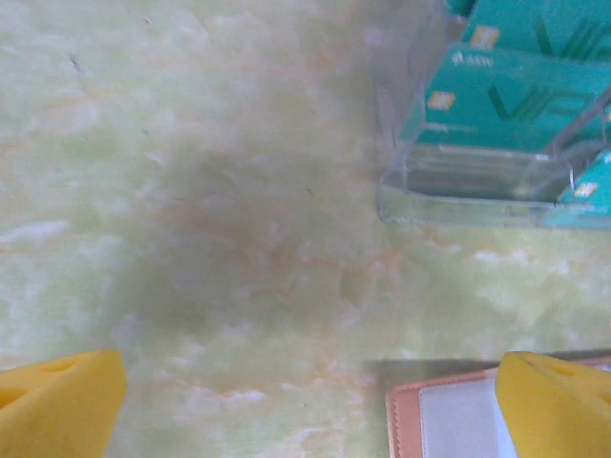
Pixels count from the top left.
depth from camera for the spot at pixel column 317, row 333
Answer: 18.8 centimetres
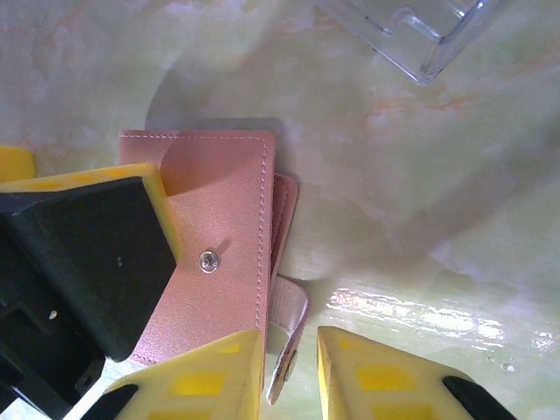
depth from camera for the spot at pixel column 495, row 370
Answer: 11.9 centimetres
